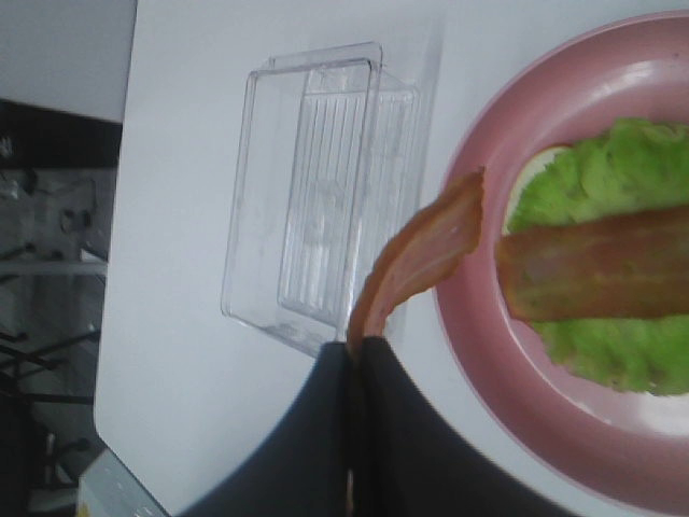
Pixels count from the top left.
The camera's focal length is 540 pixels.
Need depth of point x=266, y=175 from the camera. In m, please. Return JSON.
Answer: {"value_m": 0.466}
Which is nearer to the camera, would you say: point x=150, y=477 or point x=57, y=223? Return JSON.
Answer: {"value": "point x=150, y=477"}
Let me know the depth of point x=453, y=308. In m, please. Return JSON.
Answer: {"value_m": 0.300}
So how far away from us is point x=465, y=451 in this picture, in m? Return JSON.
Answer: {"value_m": 0.076}
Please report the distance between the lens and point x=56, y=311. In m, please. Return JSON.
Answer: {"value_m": 2.606}
